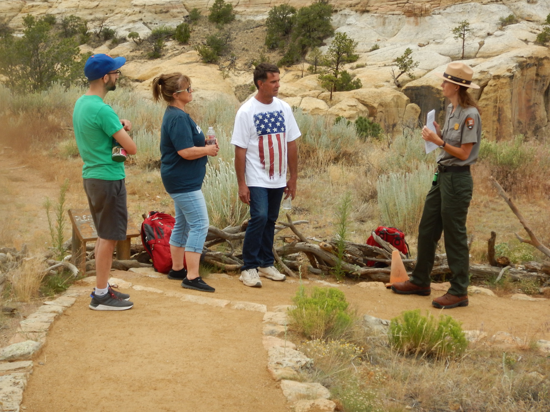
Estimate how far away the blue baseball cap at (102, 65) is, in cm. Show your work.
Edges: (85, 76), (123, 56)
True span parallel to the image plane: about 30.2 cm
Span in the image = sqrt((123 - 85)^2 + (76 - 56)^2) = 43 px
Focal length: about 1310 px
Distance from the camera = focal length * true span / span in the image = 1310 * 30.2 / 43 = 920.0 cm
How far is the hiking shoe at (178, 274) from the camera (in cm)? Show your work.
Edges: (168, 273), (187, 274)
True span parallel to the image plane: about 15.5 cm
Span in the image = sqrt((187 - 168)^2 + (274 - 273)^2) = 19 px
Distance from the camera = focal length * true span / span in the image = 1310 * 15.5 / 19 = 1068.7 cm
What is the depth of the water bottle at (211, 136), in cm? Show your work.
Edges: (210, 126), (210, 144)
True span parallel to the image plane: about 14.6 cm
Span in the image = 144 - 126 = 18 px
Distance from the camera = focal length * true span / span in the image = 1310 * 14.6 / 18 = 1062.6 cm
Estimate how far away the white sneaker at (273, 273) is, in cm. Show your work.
Edges: (257, 268), (285, 277)
True span parallel to the image plane: about 24.5 cm
Span in the image = sqrt((285 - 257)^2 + (277 - 268)^2) = 29 px
Distance from the camera = focal length * true span / span in the image = 1310 * 24.5 / 29 = 1106.7 cm
